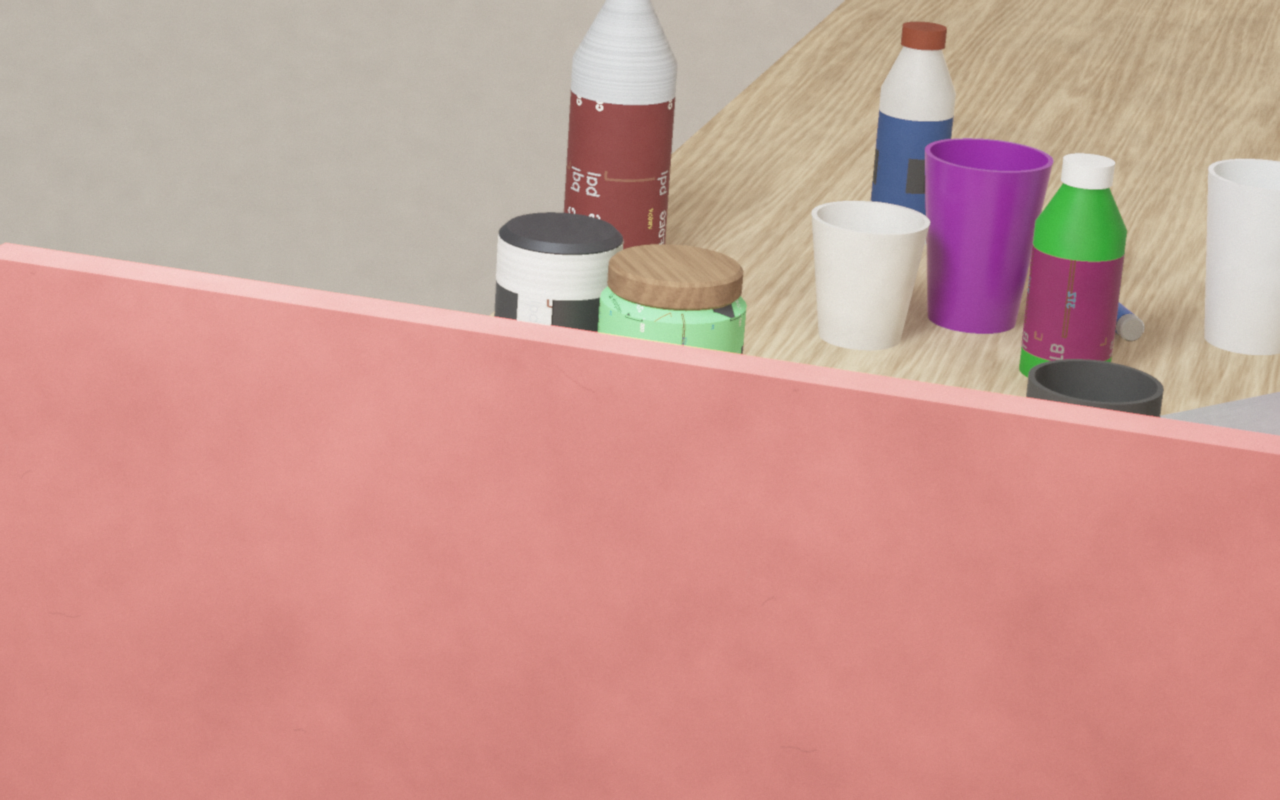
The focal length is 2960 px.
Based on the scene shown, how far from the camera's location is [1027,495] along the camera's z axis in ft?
3.537

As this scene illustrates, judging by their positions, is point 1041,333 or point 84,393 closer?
point 84,393

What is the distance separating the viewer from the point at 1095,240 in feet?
5.627

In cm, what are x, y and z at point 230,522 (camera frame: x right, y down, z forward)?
(-16.2, 4.9, 117.3)

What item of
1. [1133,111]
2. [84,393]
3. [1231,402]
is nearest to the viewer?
[84,393]

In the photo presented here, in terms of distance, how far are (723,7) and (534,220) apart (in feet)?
14.019

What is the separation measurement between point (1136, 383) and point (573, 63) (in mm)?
482

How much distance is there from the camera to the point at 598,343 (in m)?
1.115

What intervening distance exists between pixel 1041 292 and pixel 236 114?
3.189m

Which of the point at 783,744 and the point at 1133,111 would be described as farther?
the point at 1133,111

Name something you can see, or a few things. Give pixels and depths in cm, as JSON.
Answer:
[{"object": "bottle", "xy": [912, 116], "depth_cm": 197.5}]

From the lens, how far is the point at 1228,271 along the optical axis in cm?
181.3

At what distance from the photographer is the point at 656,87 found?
1833 millimetres

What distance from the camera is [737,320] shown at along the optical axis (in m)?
1.495

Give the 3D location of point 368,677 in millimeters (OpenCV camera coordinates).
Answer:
(-108, 110, 1178)

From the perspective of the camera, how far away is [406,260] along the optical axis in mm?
4091

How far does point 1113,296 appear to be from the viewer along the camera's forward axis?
1736mm

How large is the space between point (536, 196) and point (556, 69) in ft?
2.691
